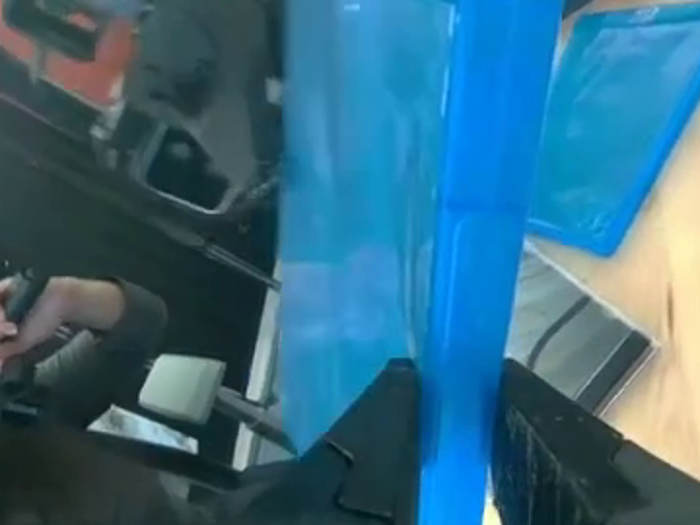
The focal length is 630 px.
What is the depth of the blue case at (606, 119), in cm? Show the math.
True size ≈ 16.7 cm
Opposite edges: (541, 235), (671, 5)
Size in pixels = √((671 − 541)² + (235 − 5)²) = 264 px
Distance from the camera = focal length × true size ÷ size in pixels = 630 × 16.7 ÷ 264 = 39.9 cm
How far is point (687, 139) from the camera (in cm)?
36.0
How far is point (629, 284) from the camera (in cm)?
34.7
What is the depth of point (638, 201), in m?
0.36
